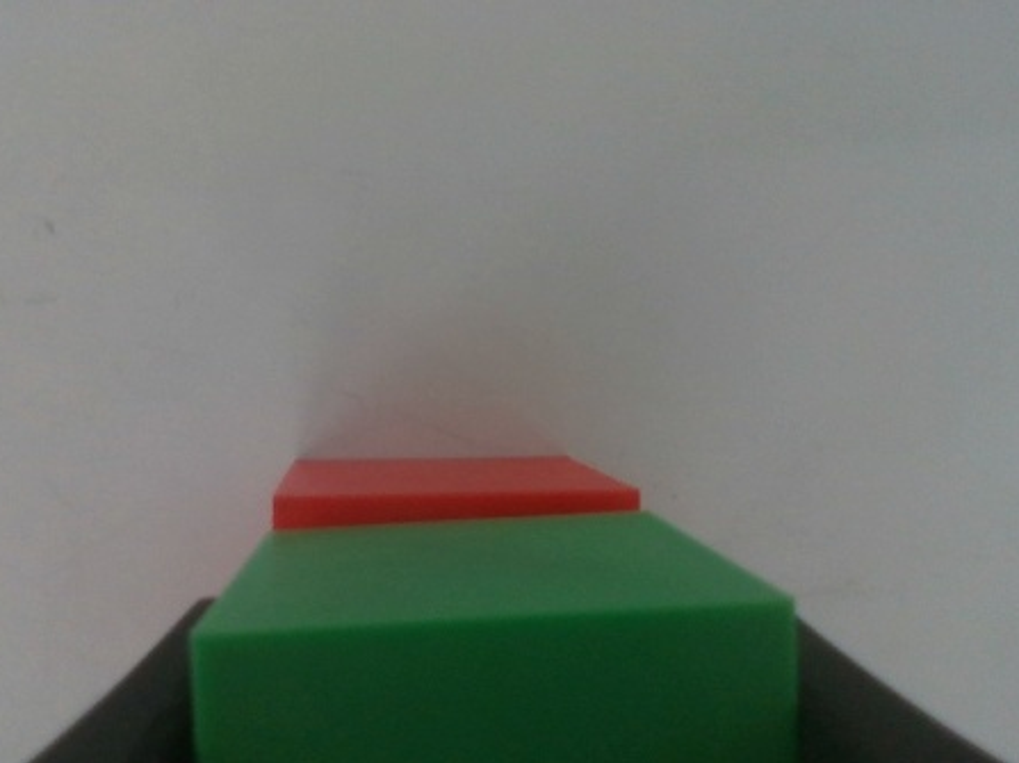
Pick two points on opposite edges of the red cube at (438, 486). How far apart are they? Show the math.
Physical size ≈ 5.6 cm
Edge pixels: (275, 496), (609, 477)
Apparent size = √((609 − 275)² + (496 − 477)²) = 335 px
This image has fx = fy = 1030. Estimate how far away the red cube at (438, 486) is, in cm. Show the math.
Depth = focal length × physical size ÷ apparent size = 1030 × 5.6 ÷ 335 = 17.2 cm
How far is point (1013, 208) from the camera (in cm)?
19.4
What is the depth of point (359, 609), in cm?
9.5
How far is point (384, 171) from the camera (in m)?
0.184
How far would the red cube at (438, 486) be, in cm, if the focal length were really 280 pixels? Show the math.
Depth = focal length × physical size ÷ apparent size = 280 × 5.6 ÷ 335 = 4.7 cm
